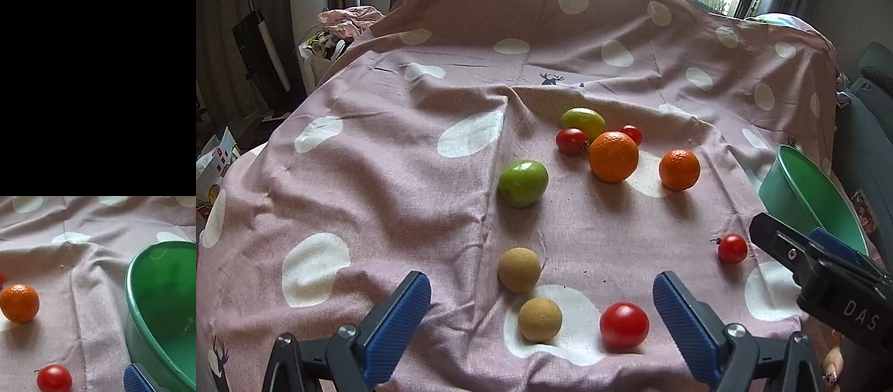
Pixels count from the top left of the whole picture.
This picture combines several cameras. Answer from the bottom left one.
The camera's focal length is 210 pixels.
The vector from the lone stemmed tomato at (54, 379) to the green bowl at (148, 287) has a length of 14.5 centimeters.
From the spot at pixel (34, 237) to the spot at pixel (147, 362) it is 30.0 centimeters.
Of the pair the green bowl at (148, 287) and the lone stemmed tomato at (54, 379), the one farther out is the green bowl.
